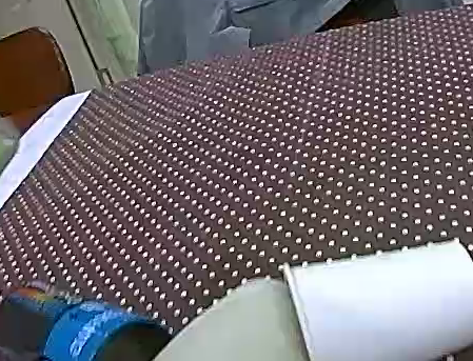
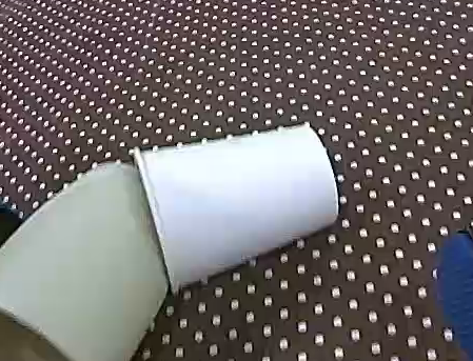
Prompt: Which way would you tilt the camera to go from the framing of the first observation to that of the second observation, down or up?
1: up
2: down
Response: 2

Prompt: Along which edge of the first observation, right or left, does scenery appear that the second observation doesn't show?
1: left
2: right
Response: 1

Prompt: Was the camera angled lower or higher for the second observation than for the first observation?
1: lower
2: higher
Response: 1

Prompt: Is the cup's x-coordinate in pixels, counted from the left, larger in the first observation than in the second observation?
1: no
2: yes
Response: 2

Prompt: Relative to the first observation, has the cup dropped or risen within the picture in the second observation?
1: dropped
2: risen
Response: 2

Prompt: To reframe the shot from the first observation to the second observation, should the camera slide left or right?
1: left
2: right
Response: 2

